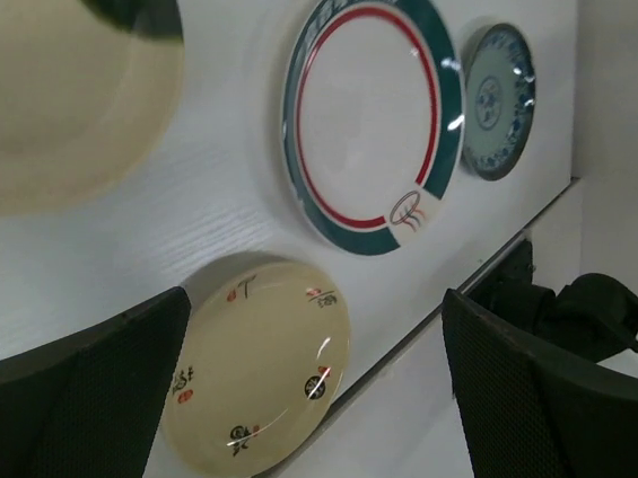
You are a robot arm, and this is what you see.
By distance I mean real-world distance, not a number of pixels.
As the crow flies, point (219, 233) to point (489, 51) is 0.333 m.
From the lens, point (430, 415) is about 0.487 m away.
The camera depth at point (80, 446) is 0.086 m.
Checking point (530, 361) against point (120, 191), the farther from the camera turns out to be point (120, 191).
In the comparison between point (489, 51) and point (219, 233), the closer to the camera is point (219, 233).
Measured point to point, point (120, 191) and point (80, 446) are 0.166 m apart.
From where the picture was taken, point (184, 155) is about 0.248 m away.
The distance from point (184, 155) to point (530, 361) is 0.213 m.
